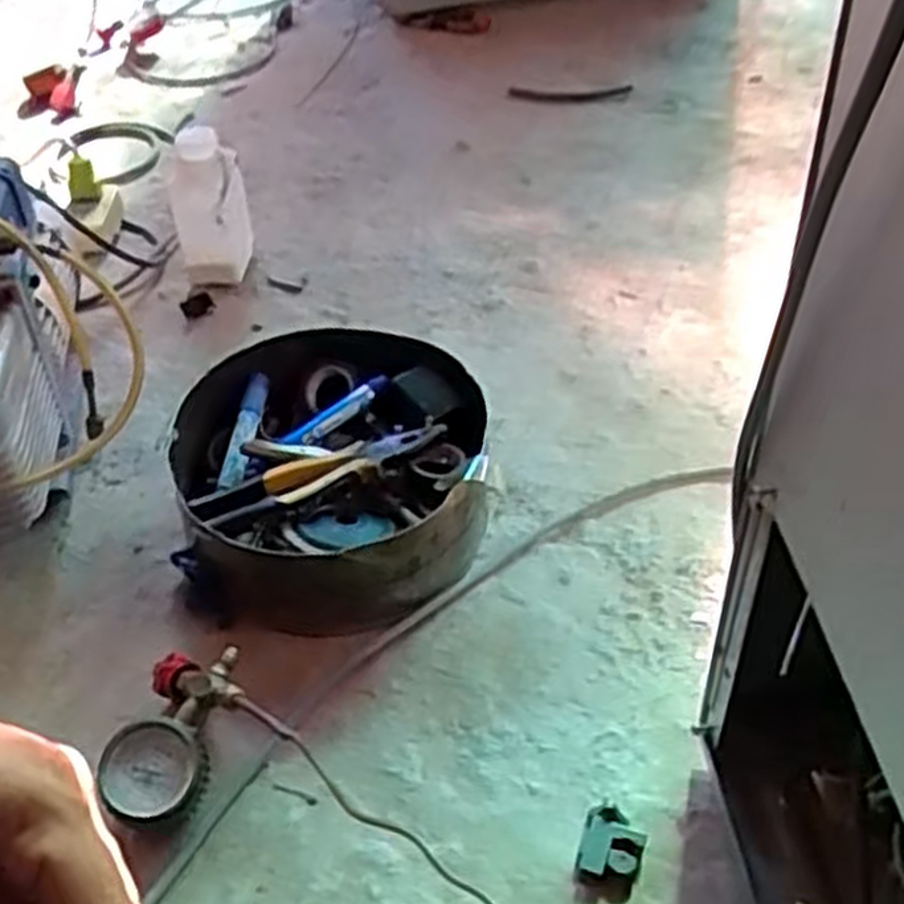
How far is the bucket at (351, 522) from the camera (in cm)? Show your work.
Edges: (171, 477), (488, 477)
Actual span: about 24.6 cm
Apparent span = 488 - 171 = 317 px
Focal length: about 1020 px
Depth = focal length * actual span / apparent span = 1020 * 24.6 / 317 = 79.2 cm
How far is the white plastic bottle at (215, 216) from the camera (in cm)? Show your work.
Edges: (194, 124), (224, 286)
Actual span: about 17.3 cm
Apparent span = sqrt((224 - 194)^2 + (286 - 124)^2) = 165 px
Depth = focal length * actual span / apparent span = 1020 * 17.3 / 165 = 106.9 cm
